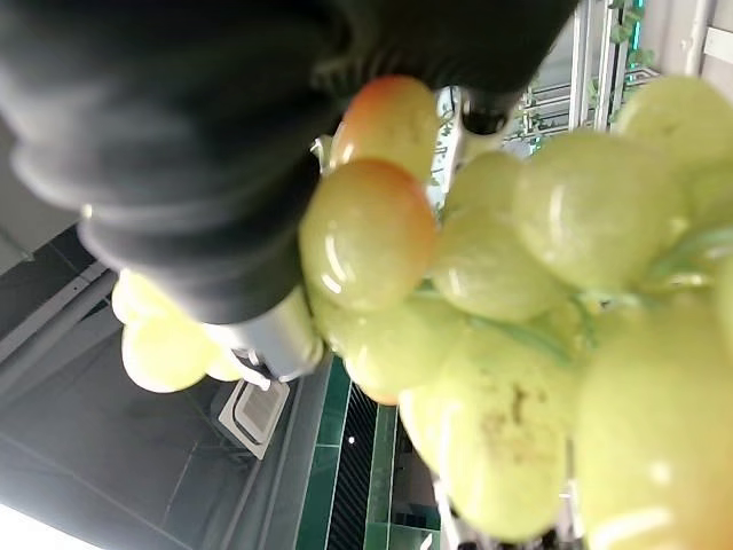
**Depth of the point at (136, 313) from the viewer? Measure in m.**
0.11 metres

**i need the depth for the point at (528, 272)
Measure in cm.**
6 centimetres

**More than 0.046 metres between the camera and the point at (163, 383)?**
yes

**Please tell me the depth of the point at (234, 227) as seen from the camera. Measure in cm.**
6 centimetres

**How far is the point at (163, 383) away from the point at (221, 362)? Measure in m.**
0.02 metres

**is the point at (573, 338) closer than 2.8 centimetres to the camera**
no

